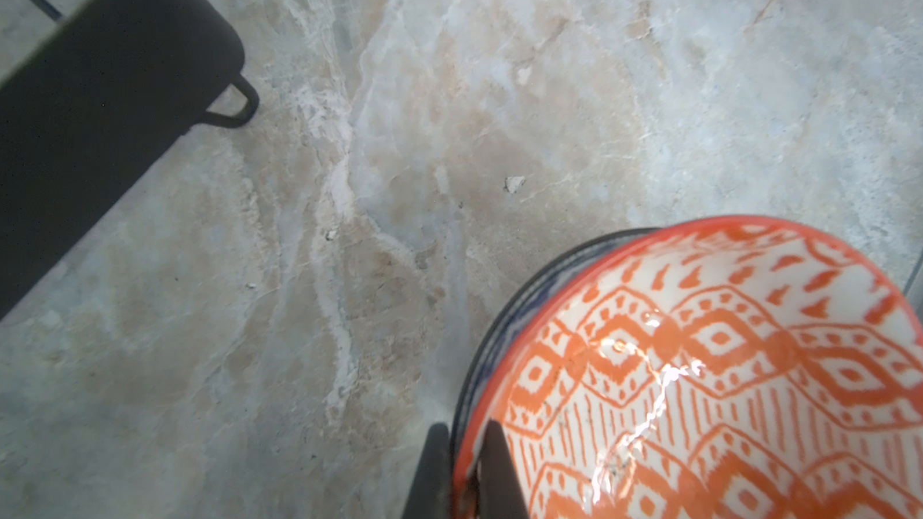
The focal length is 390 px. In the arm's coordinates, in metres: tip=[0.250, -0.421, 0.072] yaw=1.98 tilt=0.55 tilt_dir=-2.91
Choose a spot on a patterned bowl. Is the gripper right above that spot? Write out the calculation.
Patterned bowl: at (716, 402)
Going straight down, the gripper lands at: (441, 371)
Error right in the picture ≈ 0.083 m
Error up in the picture ≈ -0.001 m
Picture right, in the arm's axes = (cos(yaw), sin(yaw)) = (cos(1.98), sin(1.98)) = (-0.398, 0.917)
Picture up, in the arm's axes = (-sin(yaw), cos(yaw)) = (-0.917, -0.398)
Move = error right × picture right + error up × picture up = 0.083 × (-0.398, 0.917) + (-0.001) × (-0.917, -0.398) = (-0.032, 0.077) m
Goal = tip + move = (0.250, -0.421) + (-0.032, 0.077) = (0.218, -0.344) m
Length of the move = √((-0.032)² + 0.077²) = 0.083 m
Lined up (within 0.02 m)? 0.083 ≥ 0.02, so no
